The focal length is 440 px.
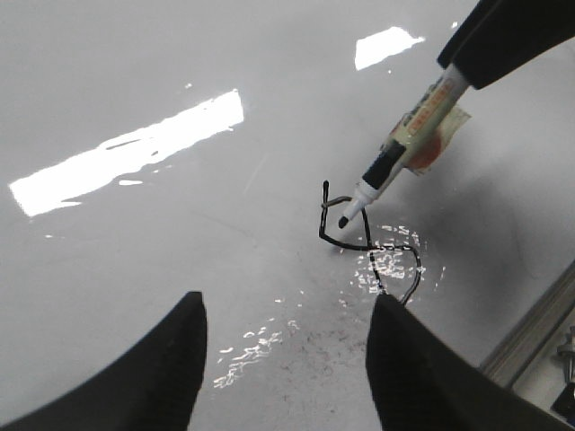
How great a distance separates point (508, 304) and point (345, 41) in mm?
225

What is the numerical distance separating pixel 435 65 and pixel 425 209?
0.465 feet

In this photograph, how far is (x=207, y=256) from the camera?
240mm

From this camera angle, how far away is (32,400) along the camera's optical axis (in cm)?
18.9

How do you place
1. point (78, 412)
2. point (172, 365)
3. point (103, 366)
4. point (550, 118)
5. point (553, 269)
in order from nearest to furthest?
point (78, 412), point (172, 365), point (103, 366), point (553, 269), point (550, 118)

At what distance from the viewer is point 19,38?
0.812 feet

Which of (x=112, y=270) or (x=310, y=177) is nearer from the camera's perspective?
(x=112, y=270)

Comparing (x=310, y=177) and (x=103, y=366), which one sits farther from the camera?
(x=310, y=177)

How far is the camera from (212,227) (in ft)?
0.812

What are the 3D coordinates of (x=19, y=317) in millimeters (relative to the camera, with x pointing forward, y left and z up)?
(199, 120, -53)

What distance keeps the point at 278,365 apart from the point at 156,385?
16.6cm

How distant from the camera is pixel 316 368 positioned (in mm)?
237

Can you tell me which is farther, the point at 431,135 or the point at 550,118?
the point at 550,118

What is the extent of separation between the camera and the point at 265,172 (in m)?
0.274

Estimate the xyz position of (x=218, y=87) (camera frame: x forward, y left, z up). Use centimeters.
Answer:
(28.6, 4.5, 7.1)

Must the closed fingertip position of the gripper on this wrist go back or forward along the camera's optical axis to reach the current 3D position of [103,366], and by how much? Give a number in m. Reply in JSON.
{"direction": "forward", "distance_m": 0.087}

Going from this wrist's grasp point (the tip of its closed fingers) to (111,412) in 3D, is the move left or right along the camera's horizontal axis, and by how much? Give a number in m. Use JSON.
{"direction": "left", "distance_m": 0.025}

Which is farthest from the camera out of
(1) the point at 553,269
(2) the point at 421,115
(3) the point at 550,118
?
(3) the point at 550,118

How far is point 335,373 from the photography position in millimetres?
240

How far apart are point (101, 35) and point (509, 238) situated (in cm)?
30.8

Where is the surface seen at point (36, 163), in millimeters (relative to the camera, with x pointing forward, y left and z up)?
(226, 127, 17)

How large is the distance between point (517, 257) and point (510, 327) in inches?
2.15

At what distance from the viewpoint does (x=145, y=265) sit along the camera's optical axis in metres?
0.226

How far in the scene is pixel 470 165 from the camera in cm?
34.4

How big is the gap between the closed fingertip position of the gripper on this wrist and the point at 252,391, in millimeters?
123

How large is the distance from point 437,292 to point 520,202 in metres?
0.119

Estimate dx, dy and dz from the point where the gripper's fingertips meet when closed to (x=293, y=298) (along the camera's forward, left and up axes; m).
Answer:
(0.132, -0.003, -0.024)
